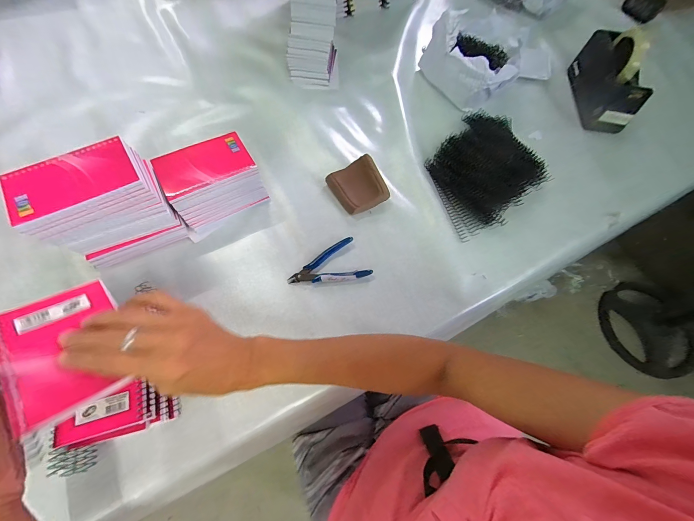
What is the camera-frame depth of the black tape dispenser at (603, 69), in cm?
61.5
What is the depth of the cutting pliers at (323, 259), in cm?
45.7
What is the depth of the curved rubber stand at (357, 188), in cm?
51.4
